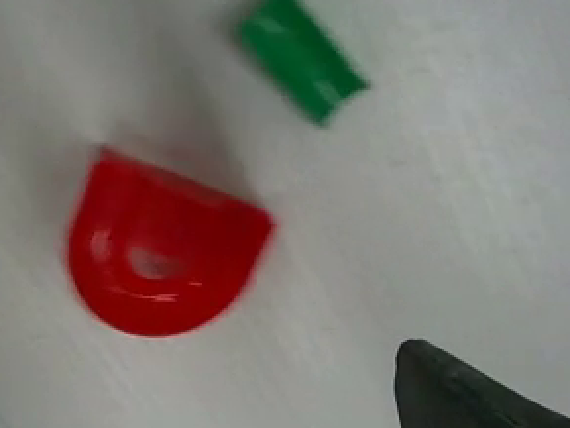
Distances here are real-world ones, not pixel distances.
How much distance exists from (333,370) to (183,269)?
0.056 meters

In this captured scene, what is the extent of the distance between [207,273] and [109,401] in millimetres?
53

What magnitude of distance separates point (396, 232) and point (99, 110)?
3.24 inches

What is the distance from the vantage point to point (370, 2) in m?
0.189

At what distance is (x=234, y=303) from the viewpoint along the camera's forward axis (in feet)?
0.681

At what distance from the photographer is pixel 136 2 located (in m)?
0.182

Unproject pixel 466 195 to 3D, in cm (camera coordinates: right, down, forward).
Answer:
(4.6, -0.5, 20.7)

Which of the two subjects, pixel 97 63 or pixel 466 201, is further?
pixel 466 201

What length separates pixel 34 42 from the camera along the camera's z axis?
7.14 inches

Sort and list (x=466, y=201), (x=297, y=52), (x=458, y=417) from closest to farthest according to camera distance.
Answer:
(x=458, y=417)
(x=297, y=52)
(x=466, y=201)

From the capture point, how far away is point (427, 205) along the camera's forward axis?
0.678 ft

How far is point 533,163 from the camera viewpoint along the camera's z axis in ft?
0.678

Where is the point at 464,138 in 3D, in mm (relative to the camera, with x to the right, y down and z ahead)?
(45, -19, 202)

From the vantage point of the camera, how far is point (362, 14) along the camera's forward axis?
0.190 metres

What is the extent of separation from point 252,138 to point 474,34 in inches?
2.30

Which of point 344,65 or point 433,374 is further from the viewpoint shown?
point 344,65

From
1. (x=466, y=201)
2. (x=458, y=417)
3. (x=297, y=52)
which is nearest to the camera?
(x=458, y=417)

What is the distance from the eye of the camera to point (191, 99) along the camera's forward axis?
0.190m

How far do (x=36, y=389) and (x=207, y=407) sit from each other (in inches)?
1.91

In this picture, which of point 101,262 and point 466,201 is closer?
point 101,262

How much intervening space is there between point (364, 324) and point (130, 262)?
0.223ft

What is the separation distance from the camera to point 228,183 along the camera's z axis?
19.8cm

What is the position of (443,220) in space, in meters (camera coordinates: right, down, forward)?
(0.041, 0.002, 0.208)
